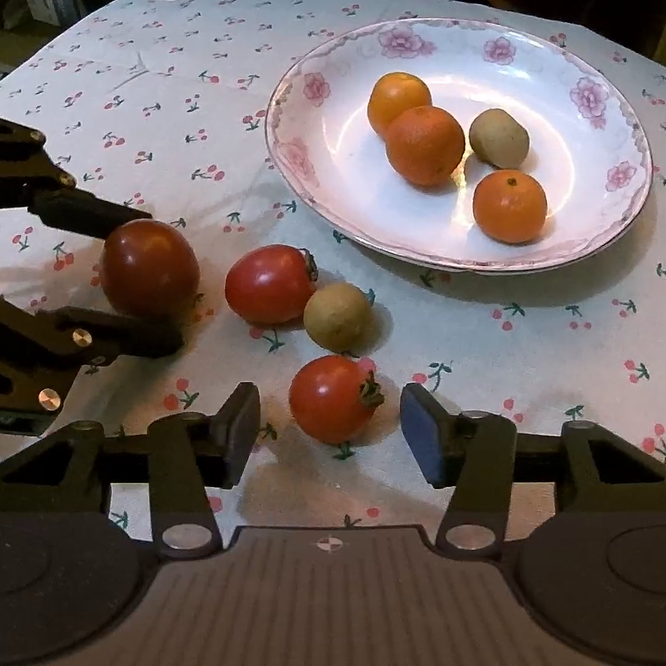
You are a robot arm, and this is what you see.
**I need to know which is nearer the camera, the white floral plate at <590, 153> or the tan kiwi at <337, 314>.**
The tan kiwi

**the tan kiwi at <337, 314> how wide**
Approximately 0.023 meters

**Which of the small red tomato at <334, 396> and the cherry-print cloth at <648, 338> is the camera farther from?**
The cherry-print cloth

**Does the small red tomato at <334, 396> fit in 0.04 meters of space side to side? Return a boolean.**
True

